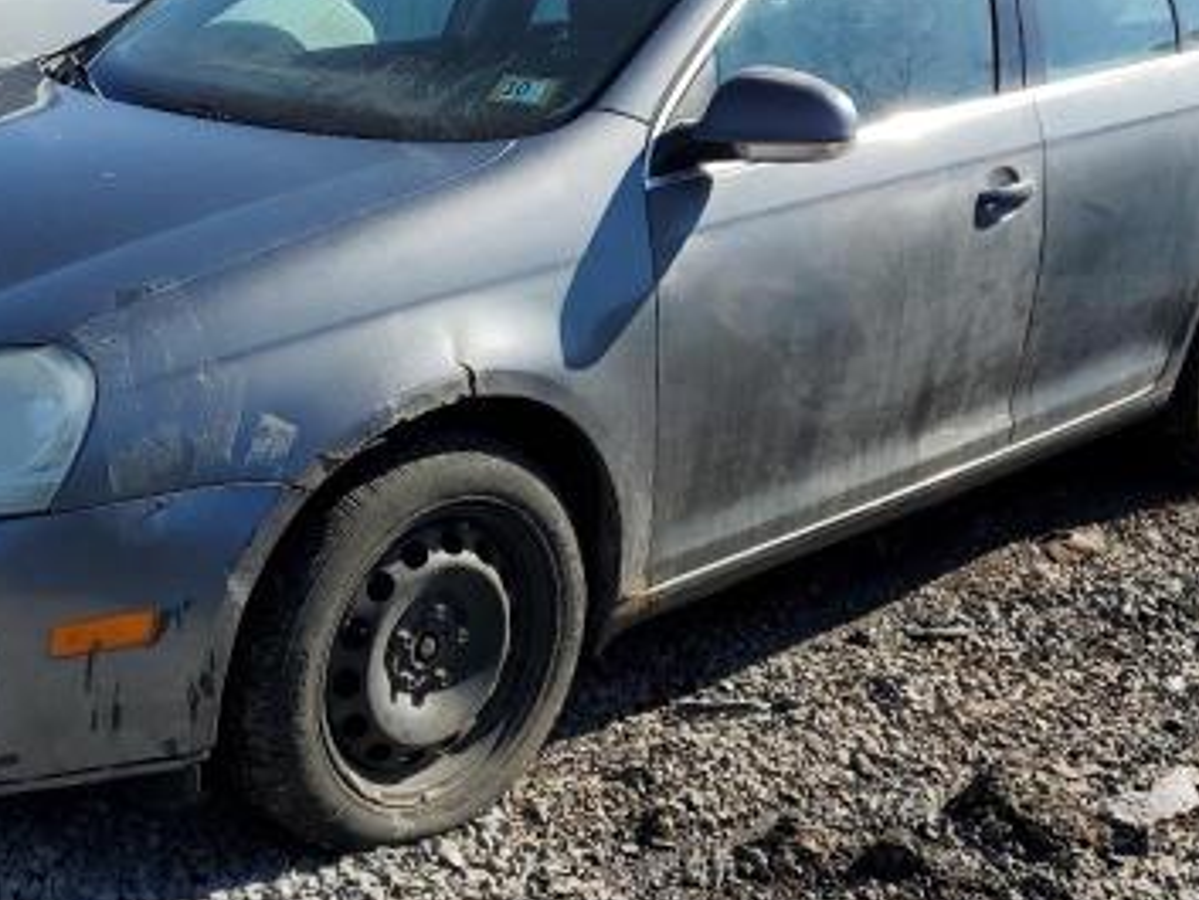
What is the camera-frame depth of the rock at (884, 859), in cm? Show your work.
Opposite edges: (851, 863), (930, 869)
True size parallel to the image plane ~ 13.5 cm
Size in the image = sqrt((930 - 851)**2 + (869 - 863)**2) = 79 px
Focal length ~ 1780 px
Distance = focal length * true size / size in the image = 1780 * 13.5 / 79 = 304.2 cm
